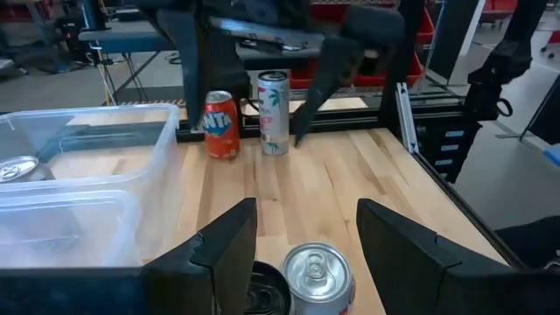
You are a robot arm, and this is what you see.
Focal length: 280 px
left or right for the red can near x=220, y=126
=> left
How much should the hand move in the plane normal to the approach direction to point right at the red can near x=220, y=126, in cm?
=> 12.3 left / 6.2 down
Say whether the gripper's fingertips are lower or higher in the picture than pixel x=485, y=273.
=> higher
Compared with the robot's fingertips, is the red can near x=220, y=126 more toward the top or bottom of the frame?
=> top
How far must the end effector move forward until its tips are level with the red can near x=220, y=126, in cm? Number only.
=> 40.6
